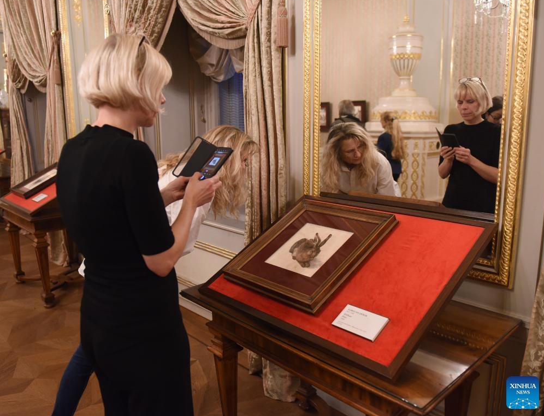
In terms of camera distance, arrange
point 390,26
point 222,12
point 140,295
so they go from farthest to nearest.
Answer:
point 222,12
point 390,26
point 140,295

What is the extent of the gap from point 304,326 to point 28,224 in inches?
131

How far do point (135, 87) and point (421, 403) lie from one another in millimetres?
1195

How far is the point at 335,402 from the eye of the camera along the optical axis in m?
2.67

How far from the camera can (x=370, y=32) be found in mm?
2178

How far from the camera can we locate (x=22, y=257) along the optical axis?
19.1 ft

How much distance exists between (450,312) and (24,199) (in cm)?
379

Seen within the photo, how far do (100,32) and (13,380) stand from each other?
3642 millimetres

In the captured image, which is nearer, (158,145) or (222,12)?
(222,12)

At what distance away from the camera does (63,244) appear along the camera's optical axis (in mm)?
5431

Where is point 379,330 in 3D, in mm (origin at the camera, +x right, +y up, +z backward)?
(348, -394, -1501)

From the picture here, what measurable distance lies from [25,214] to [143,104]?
321 centimetres

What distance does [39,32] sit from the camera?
551 cm

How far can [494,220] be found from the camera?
6.19ft

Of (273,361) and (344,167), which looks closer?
(273,361)

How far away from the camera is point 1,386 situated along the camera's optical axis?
2961mm

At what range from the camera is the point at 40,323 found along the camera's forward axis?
391 centimetres

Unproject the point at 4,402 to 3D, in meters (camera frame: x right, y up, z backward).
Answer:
(-1.62, -1.17, -2.79)

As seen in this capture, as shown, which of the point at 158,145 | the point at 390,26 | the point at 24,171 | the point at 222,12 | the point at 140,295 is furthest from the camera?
the point at 24,171

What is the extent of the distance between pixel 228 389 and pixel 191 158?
3.49 ft

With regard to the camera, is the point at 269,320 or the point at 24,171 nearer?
the point at 269,320

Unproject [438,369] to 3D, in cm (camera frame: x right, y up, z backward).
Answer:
(53, -52, -148)

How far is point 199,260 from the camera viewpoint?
3.93m
